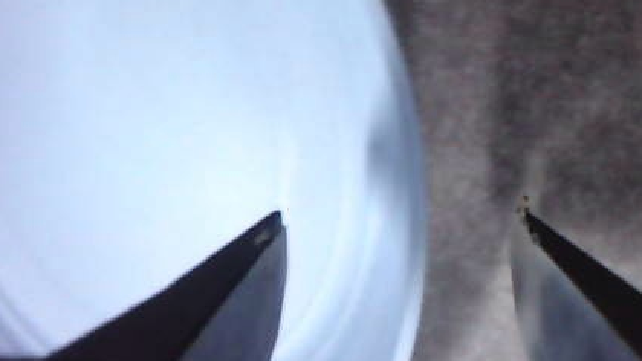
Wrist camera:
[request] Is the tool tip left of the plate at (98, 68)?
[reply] No
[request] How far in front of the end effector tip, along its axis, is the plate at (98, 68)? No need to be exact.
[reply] Approximately 0.05 meters
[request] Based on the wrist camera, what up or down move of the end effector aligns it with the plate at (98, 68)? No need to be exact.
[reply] Up: 0.02 meters
